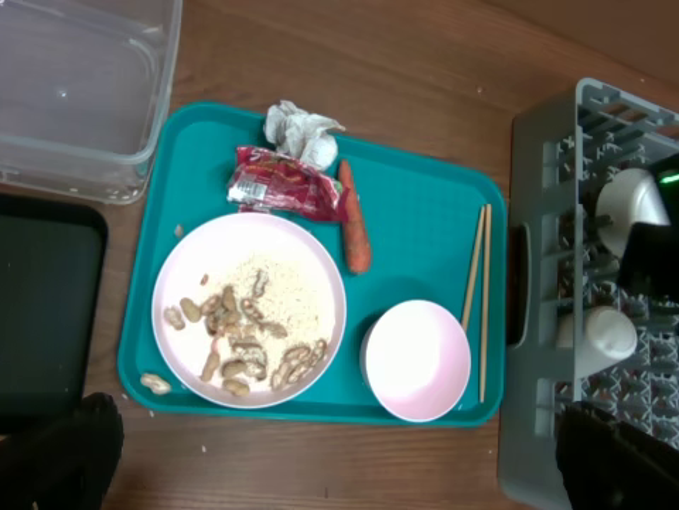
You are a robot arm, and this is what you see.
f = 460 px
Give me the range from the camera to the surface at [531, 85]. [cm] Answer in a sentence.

Looking through the camera, the surface at [531, 85] is about 65.7 centimetres away.

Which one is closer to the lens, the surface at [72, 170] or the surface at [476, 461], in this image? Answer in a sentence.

In the comparison between the surface at [72, 170] and the surface at [476, 461], the closer to the camera is the surface at [72, 170].

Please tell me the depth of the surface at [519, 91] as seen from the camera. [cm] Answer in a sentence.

From where the picture was taken, the surface at [519, 91] is about 64.8 centimetres away.

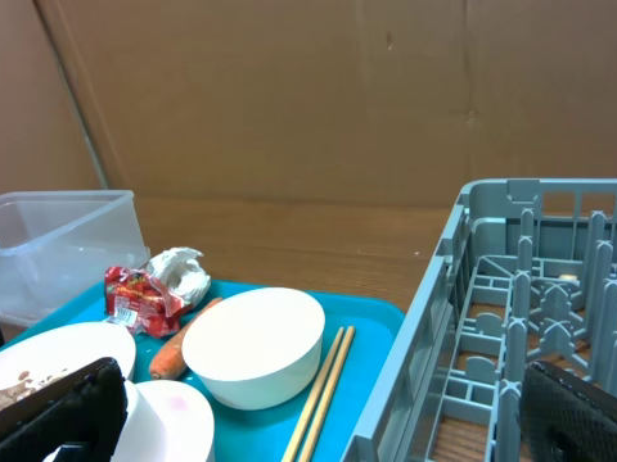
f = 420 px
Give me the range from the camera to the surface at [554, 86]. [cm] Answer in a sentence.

Looking through the camera, the surface at [554, 86] is about 49.2 centimetres away.

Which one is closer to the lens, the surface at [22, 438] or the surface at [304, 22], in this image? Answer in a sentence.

In the comparison between the surface at [22, 438] and the surface at [304, 22], the closer to the camera is the surface at [22, 438].

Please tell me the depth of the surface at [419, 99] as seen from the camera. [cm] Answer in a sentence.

From where the picture was taken, the surface at [419, 99] is about 57.4 centimetres away.

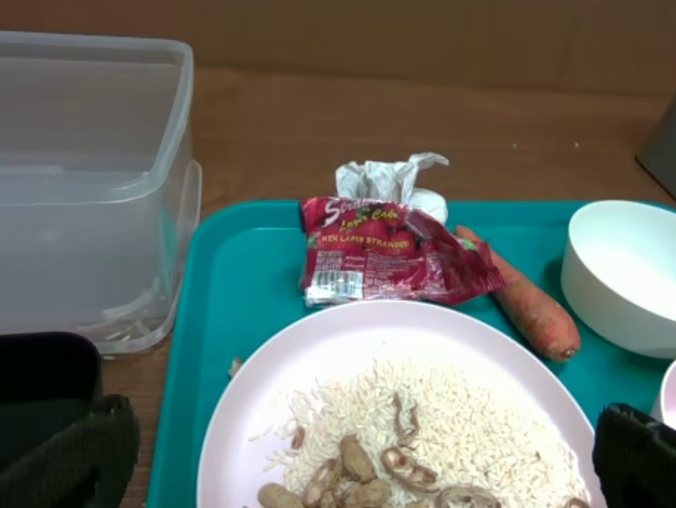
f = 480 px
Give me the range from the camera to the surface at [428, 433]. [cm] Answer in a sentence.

Looking through the camera, the surface at [428, 433] is about 23.3 centimetres away.

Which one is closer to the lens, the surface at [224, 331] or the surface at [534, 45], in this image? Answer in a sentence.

In the comparison between the surface at [224, 331] and the surface at [534, 45], the closer to the camera is the surface at [224, 331].

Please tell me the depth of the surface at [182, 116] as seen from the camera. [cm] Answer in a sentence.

From where the picture was taken, the surface at [182, 116] is about 26.5 centimetres away.

